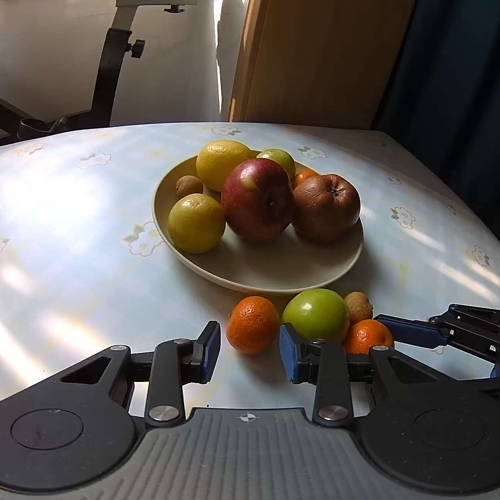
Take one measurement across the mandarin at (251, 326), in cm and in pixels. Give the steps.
Physical size ≈ 3.8 cm
Edges: (239, 352), (266, 299)
Size in pixels = sqrt((266 - 239)^2 + (352 - 299)^2) = 59 px
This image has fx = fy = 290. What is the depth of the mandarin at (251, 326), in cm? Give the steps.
Depth = focal length * physical size / size in pixels = 290 * 3.8 / 59 = 18.7 cm
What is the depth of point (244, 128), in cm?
42.8
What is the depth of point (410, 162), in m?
0.483
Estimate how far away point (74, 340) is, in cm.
17.1
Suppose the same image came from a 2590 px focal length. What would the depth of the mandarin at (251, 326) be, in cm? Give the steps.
Depth = focal length * physical size / size in pixels = 2590 * 3.8 / 59 = 166.8 cm
